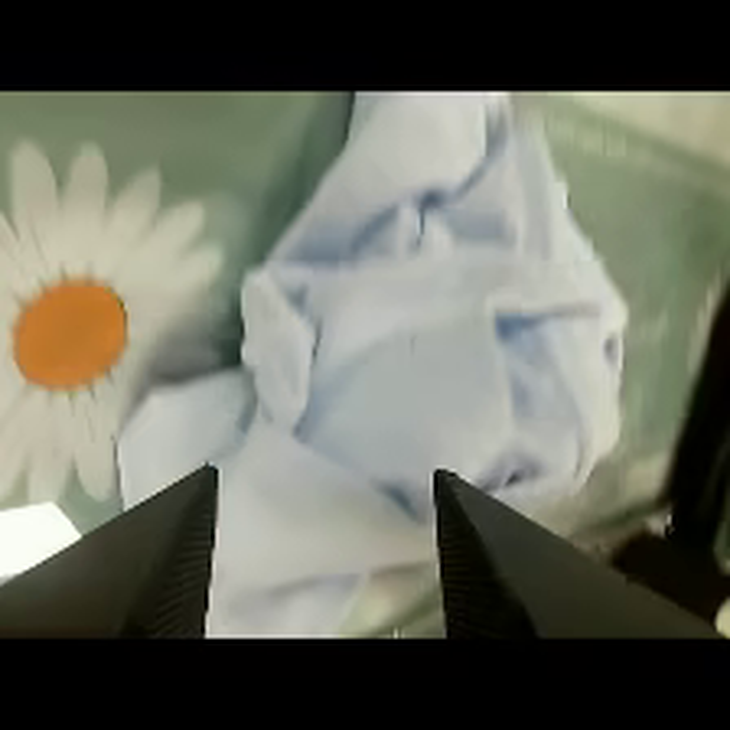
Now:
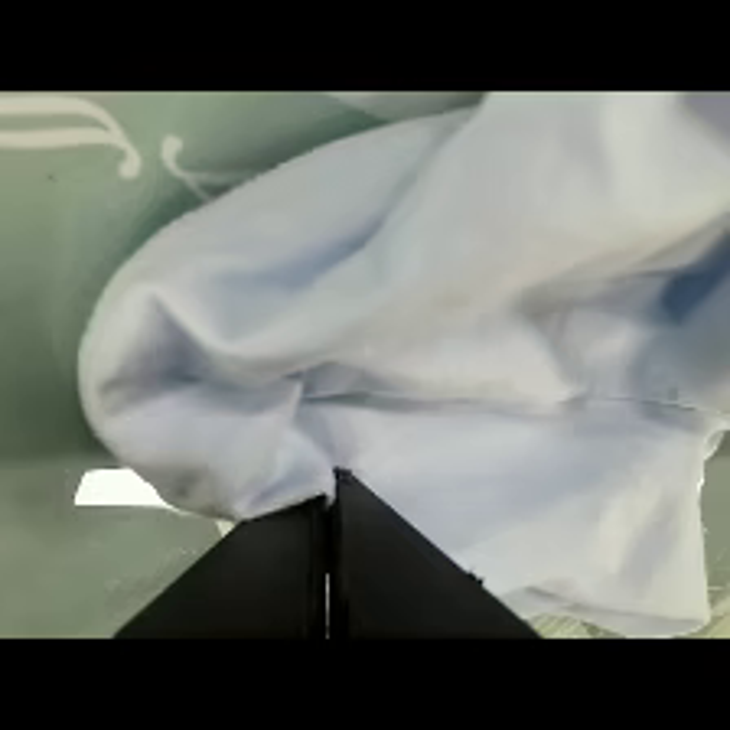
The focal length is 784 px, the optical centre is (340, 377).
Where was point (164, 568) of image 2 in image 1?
out of view
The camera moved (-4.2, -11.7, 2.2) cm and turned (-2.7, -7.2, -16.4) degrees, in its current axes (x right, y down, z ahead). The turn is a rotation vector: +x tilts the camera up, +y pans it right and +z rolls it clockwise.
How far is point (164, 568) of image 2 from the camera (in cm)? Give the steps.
Same point in image 1: out of view, so can't triangulate
Estimated depth ~ 17.1 cm
